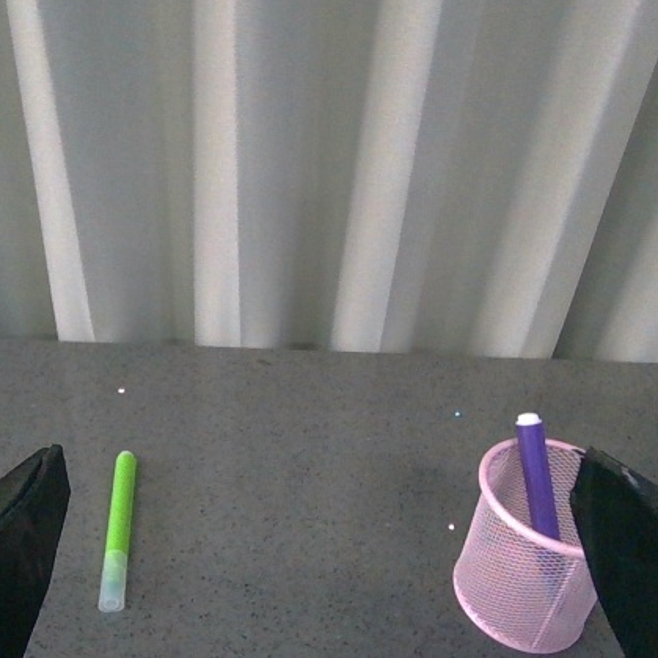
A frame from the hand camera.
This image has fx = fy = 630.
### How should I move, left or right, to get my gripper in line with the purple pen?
Right.

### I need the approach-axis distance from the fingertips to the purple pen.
22.3 cm.

